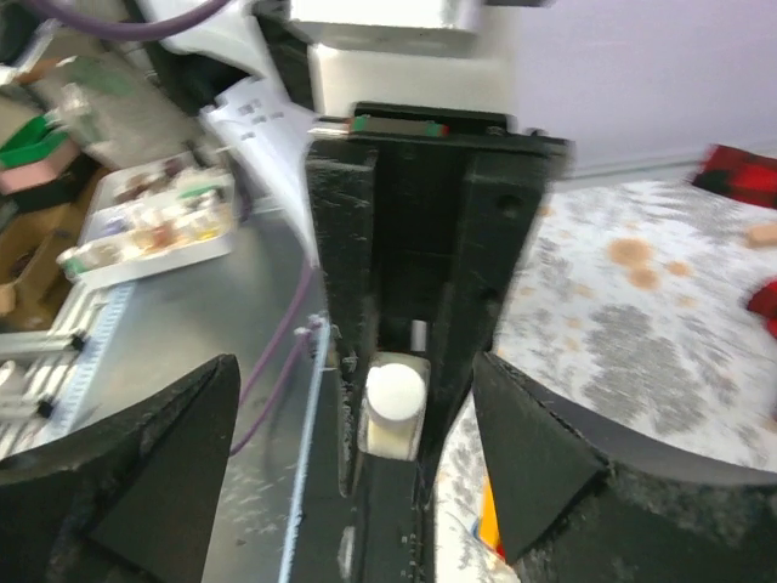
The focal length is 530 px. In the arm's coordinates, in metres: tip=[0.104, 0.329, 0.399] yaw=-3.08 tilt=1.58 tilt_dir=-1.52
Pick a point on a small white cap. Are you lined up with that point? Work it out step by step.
Small white cap: at (396, 391)
Where the gripper would land if it went straight down: (377, 405)
Offset right in the picture ~ 0.010 m
Offset up in the picture ~ -0.009 m (measured parallel to the ground, though from here the point appears above the landing spot)
Picture right, in the arm's axes = (cos(yaw), sin(yaw)) = (cos(-3.08), sin(-3.08)) = (-0.998, -0.062)
Picture up, in the arm's axes = (-sin(yaw), cos(yaw)) = (0.062, -0.998)
Move = offset right * picture right + offset up * picture up = 0.010 * (-0.998, -0.062) + (-0.009) * (0.062, -0.998) = (-0.011, 0.008) m
Target = tip + move = (0.104, 0.329) + (-0.011, 0.008) = (0.093, 0.337) m
Distance to move = sqrt((-0.011)**2 + 0.008**2) = 0.014 m
Lined up (within 0.02 m)? 0.014 < 0.02, so yes
